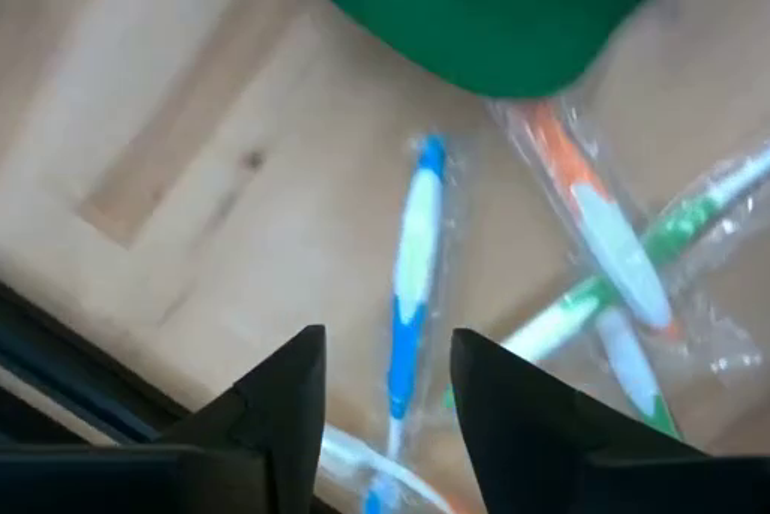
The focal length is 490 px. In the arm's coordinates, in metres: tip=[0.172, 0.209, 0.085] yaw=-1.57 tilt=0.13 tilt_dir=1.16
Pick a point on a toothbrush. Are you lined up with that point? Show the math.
Toothbrush: pixel (420, 242)
Where the gripper would land: (400, 265)
Error right in the picture ≈ 0.007 m
Error up in the picture ≈ 0.009 m
Picture right, in the arm's axes = (cos(yaw), sin(yaw)) = (cos(-1.57), sin(-1.57)) = (0.001, -1.000)
Picture up, in the arm's axes = (-sin(yaw), cos(yaw)) = (1.000, 0.001)
Move = error right × picture right + error up × picture up = 0.007 × (0.001, -1.000) + 0.009 × (1.000, 0.001) = (0.009, -0.007) m
Target = tip + move = (0.172, 0.209) + (0.009, -0.007) = (0.181, 0.202) m
Length of the move = √(0.009² + (-0.007)²) = 0.011 m
Lined up (within 0.02 m)? 0.011 < 0.02, so yes
